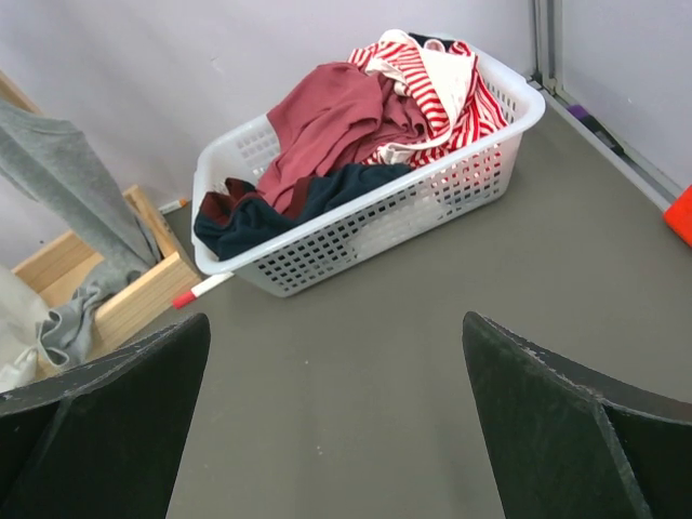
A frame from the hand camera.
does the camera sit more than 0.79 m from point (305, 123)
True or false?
false
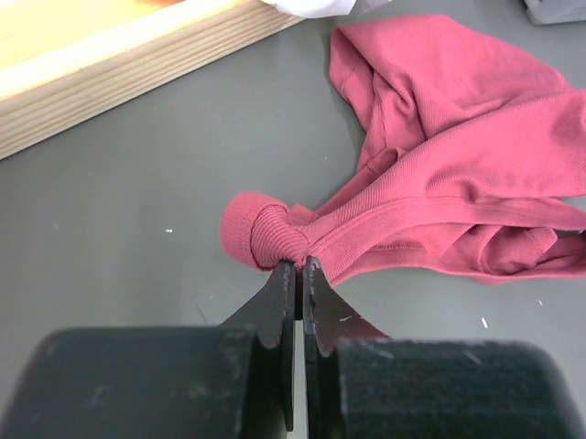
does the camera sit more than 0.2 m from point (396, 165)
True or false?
true
